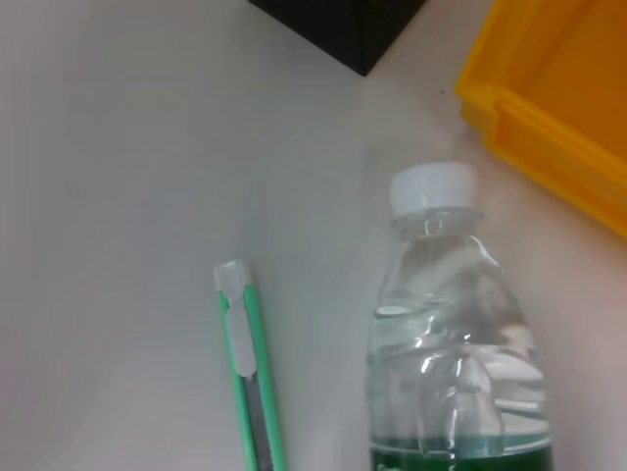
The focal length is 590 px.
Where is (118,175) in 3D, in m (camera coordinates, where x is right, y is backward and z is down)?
(-0.092, -0.271, -0.028)

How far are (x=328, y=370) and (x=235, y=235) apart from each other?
7.0 cm

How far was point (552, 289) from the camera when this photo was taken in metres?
0.235

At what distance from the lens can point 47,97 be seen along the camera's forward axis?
284 mm

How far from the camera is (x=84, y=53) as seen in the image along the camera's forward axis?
0.937 ft

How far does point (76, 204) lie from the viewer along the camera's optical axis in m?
0.271

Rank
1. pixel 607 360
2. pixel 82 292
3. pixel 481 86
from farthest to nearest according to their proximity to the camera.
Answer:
pixel 82 292
pixel 607 360
pixel 481 86

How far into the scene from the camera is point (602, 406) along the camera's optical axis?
22.5cm

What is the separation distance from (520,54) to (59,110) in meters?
0.206

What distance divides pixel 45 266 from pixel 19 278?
1.3 cm

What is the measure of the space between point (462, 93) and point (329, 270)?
9.2cm

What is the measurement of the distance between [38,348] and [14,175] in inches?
3.22

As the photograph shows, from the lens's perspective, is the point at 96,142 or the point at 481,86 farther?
the point at 96,142

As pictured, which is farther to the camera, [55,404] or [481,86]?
[55,404]

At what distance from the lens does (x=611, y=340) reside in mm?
229

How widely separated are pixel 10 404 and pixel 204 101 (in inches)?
6.16

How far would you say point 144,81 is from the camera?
0.278 m

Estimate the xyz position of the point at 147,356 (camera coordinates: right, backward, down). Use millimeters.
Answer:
(-73, -252, 51)

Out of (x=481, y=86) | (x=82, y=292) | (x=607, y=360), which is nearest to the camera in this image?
(x=481, y=86)

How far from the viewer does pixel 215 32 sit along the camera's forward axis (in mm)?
278

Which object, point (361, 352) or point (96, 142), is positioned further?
point (96, 142)

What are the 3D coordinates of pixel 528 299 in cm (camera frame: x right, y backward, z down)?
(8.2, -23.6, 2.5)

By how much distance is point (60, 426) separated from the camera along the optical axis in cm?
25.2
